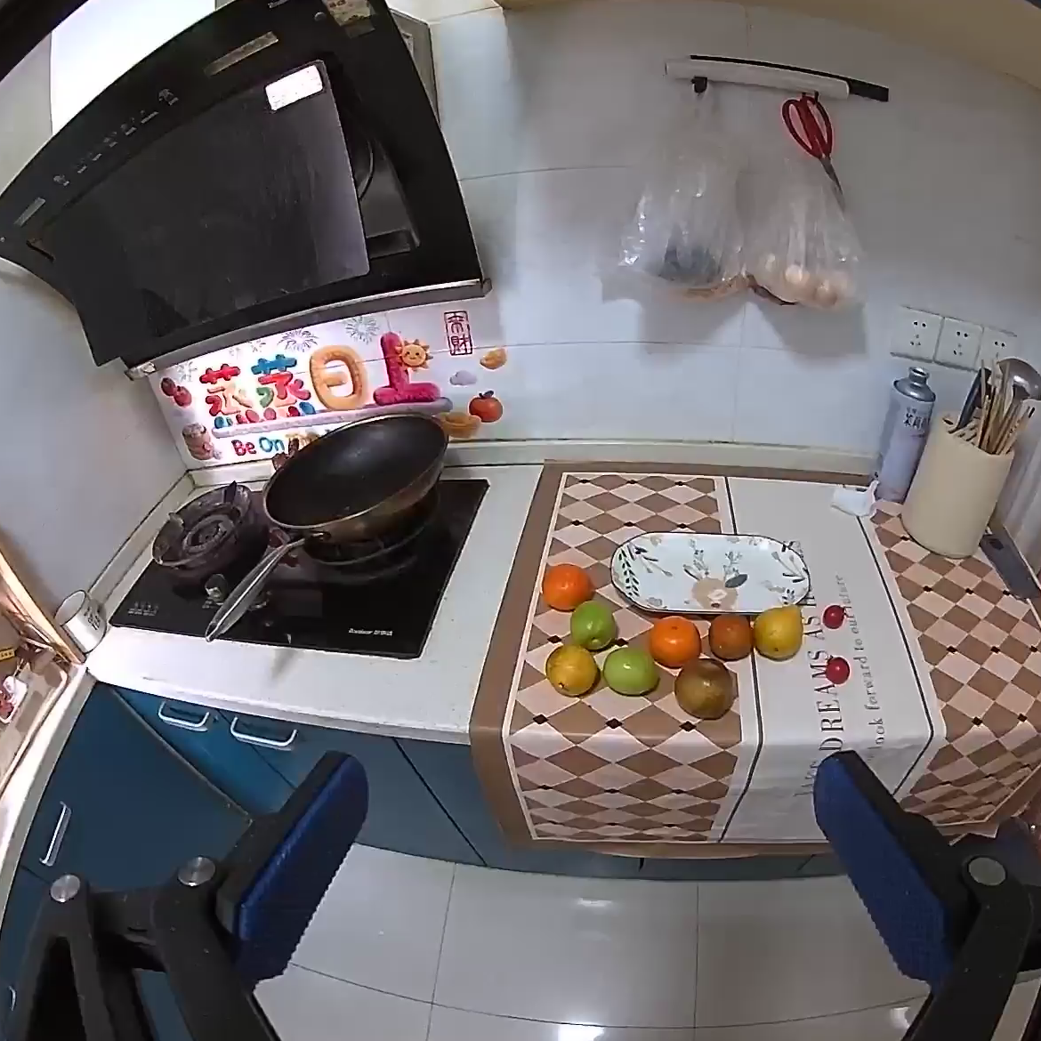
Operator: the brown fruit seen at (704,686), width
Answer in mm.
Robot: 68 mm
Operator: What's the range from the camera to the black wok seen at (348,485) (mm)?
Robot: 850 mm
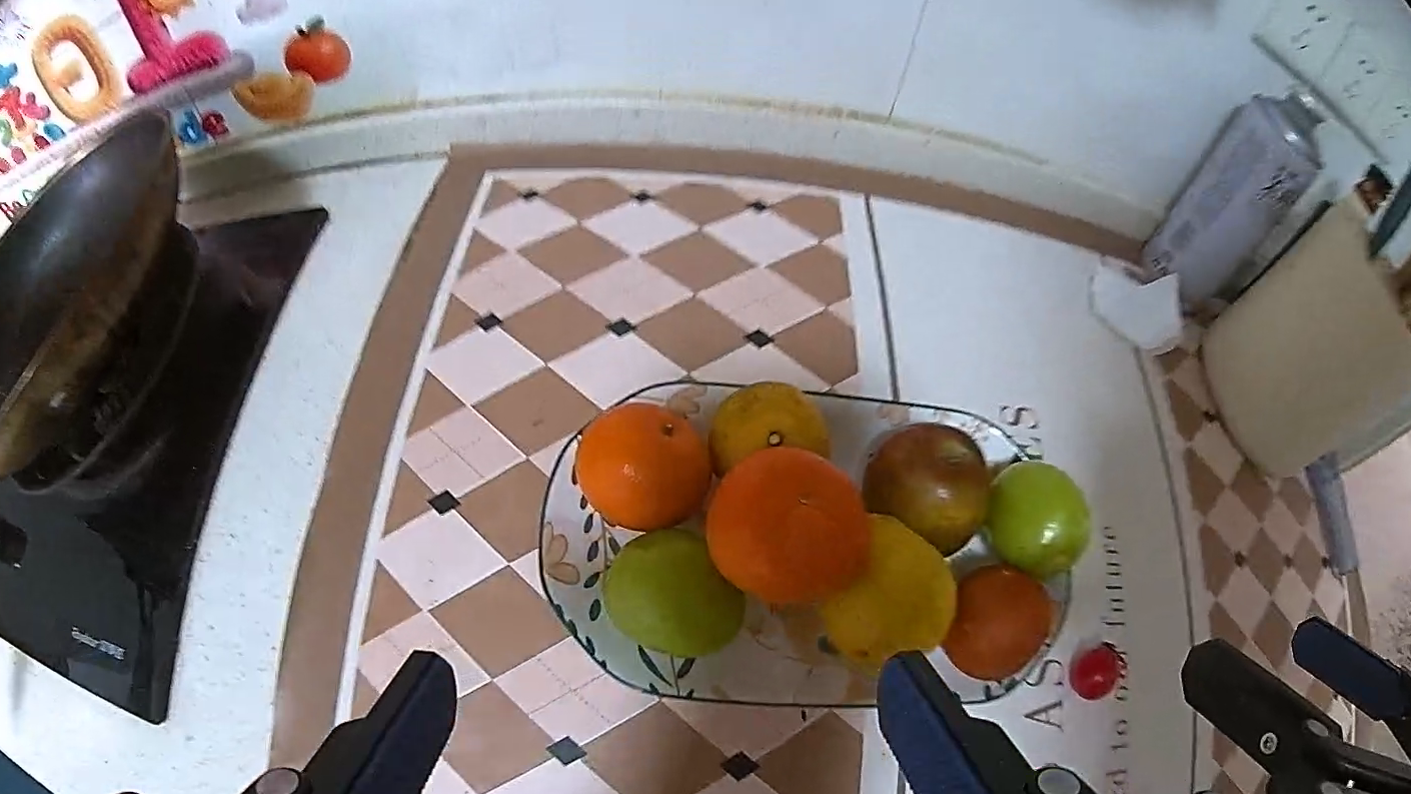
Operator: the orange seen at (788,522), width
Answer in mm.
Robot: 65 mm
Operator: What's the range from the camera to the patterned oval plate seen at (783,657) (mm)?
Robot: 279 mm
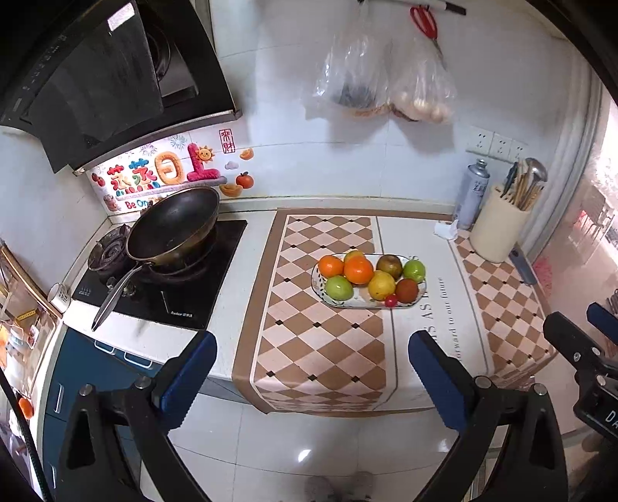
Operator: What's the range from the camera to the grey can seen at (475,182) (mm)?
Robot: 557 mm
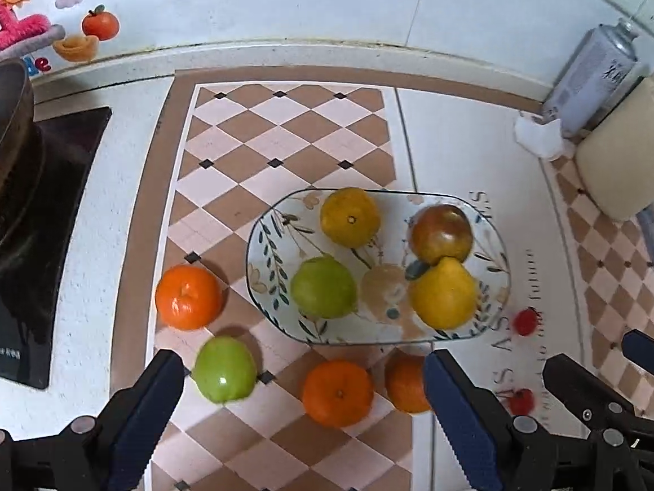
Operator: What's the range from the camera to the red apple seen at (102,24) (mm)?
Robot: 351 mm
